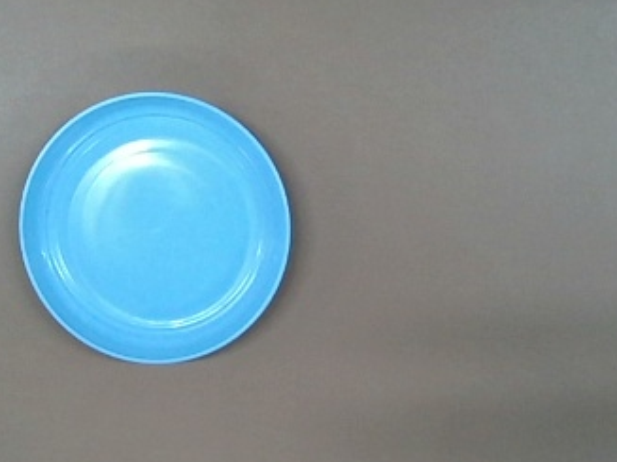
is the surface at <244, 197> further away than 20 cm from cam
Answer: Yep
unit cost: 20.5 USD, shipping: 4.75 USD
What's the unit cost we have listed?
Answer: The unit cost is 20.5 USD.
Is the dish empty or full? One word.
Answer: Empty
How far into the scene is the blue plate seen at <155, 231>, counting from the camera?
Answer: Looks like 53.9 cm.
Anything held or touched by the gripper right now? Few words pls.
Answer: Nothing visible
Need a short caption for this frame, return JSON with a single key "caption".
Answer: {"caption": "A round blue plate on a plain grey-brown surface"}
